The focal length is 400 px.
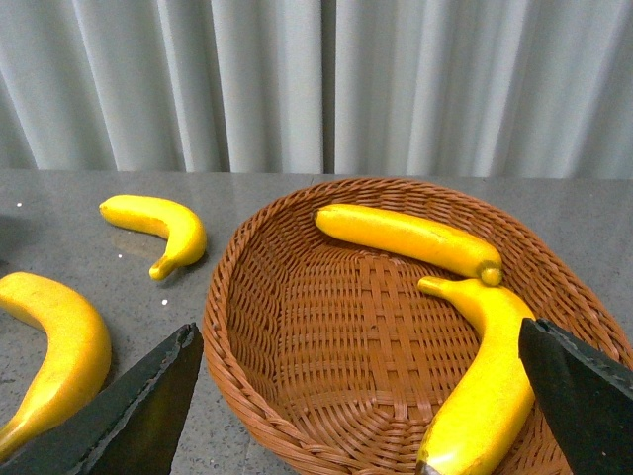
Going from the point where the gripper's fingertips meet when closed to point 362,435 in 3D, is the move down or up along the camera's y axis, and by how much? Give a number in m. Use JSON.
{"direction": "down", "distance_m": 0.094}

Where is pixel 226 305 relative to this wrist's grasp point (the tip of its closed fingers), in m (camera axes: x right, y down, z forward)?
(-0.067, 0.019, 0.159)

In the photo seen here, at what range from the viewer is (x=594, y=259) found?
0.421m

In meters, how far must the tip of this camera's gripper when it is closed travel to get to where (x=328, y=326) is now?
0.222

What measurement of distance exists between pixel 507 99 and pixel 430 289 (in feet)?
1.294

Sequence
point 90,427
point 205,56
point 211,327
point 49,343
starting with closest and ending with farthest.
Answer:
point 90,427
point 211,327
point 49,343
point 205,56

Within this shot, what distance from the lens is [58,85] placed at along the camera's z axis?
0.626 metres

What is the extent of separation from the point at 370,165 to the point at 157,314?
0.451 meters

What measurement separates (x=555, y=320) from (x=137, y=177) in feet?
2.000

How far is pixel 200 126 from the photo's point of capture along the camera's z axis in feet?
2.090

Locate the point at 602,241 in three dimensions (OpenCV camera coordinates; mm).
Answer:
(333, 0, 454)

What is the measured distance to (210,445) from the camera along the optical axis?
241mm

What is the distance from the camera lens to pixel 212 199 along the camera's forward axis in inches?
22.14

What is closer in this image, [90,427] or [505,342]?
[90,427]

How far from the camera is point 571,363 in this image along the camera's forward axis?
81 mm

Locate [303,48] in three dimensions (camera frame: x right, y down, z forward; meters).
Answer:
(-0.020, -0.278, 0.563)

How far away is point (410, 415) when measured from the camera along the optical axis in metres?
0.248

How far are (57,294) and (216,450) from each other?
0.194 metres

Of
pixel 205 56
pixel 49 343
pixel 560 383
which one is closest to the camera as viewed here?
pixel 560 383

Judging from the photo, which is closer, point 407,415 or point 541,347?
point 541,347

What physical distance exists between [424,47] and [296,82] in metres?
0.192

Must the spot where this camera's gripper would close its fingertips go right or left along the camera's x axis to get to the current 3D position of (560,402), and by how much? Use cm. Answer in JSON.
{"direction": "right", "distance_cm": 4.5}

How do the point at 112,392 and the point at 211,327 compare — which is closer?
the point at 112,392

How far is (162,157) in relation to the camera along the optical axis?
2.249 feet

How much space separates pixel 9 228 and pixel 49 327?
0.945ft

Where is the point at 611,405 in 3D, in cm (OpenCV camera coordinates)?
(5.5, 3.0, 7.3)

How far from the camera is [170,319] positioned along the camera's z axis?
1.119 feet
